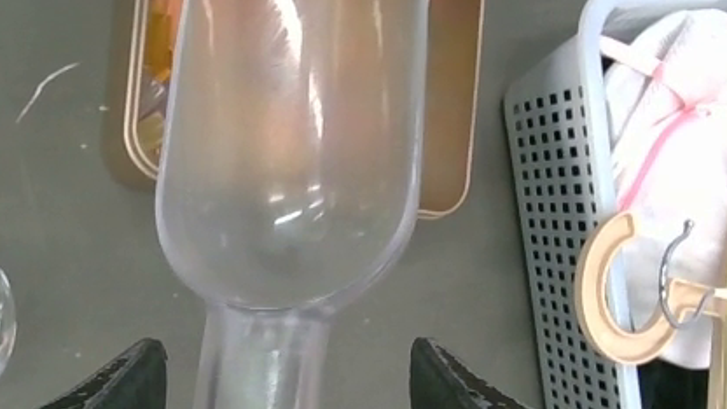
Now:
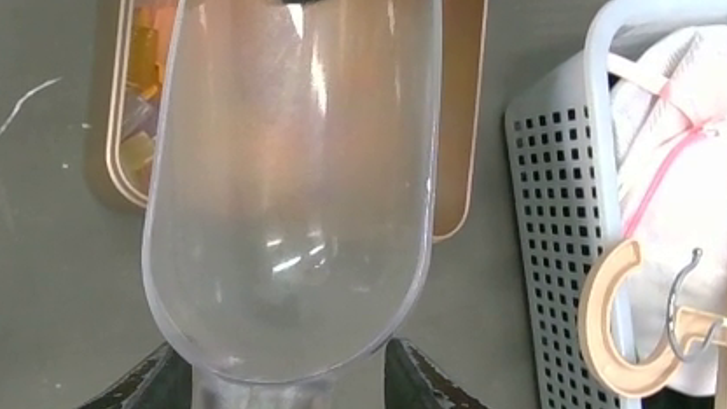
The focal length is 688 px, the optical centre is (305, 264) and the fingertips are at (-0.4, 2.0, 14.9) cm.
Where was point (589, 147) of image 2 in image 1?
[584, 126]
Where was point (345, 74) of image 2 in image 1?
[341, 46]
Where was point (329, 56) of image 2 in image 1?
[327, 29]
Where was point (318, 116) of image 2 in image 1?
[317, 85]
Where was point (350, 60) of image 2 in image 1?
[346, 32]
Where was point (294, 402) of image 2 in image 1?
[293, 330]
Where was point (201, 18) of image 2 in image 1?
out of view
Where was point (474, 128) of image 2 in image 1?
[473, 110]
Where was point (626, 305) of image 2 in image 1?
[621, 275]
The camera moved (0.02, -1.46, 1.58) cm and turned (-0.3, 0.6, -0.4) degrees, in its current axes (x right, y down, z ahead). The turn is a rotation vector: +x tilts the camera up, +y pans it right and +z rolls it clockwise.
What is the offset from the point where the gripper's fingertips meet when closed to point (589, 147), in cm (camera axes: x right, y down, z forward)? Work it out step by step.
Match in image 1: (584, 126)
Lens distortion: small
With the camera's turn undone = (584, 126) rotated by (0.3, -0.6, 0.4) degrees = (577, 125)
Disparity in y = 125 - 147 = -22 px
Pixels from centre = 125 - 264 = -139 px
Depth = (focal length * move down - pixels from centre * move ahead) / disparity = (688 * (-1.46) - (-139) * 1.58) / (-22) = (-1004.48 - (-219.62)) / (-22) = -784.86 / (-22) = 35.7 cm
Right of the camera ~ 14.9 cm
Down from the camera ~ -6.1 cm
From the fingertips = (right, down, depth) - fingertips = (14.9, -6.1, 35.7) - (-0.4, 2.0, 14.9) = (15.3, -8.1, 20.8) cm
Between the fingers? no
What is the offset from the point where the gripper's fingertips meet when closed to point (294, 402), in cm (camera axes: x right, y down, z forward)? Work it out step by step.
Match in image 1: (293, 330)
Lens distortion: small
With the camera's turn undone = (293, 330) rotated by (0.3, -0.6, 0.4) degrees = (285, 326)
Disparity in y = 326 - 402 = -76 px
Pixels from centre = 326 - 264 = 62 px
Depth = (focal length * move down - pixels from centre * move ahead) / disparity = (688 * (-1.46) - 62 * 1.58) / (-76) = (-1004.48 - 97.96) / (-76) = -1102.44 / (-76) = 14.5 cm
Right of the camera = (x - centre x) * depth / focal length = (294 - 305) * 14.5 / 688 = -0.2 cm
Down from the camera = (y - centre y) * depth / focal length = (402 - 264) * 14.5 / 688 = 2.9 cm
From the fingertips = (right, down, depth) - fingertips = (-0.2, 2.9, 14.5) - (-0.4, 2.0, 14.9) = (0.2, 0.9, -0.4) cm
Between the fingers? yes
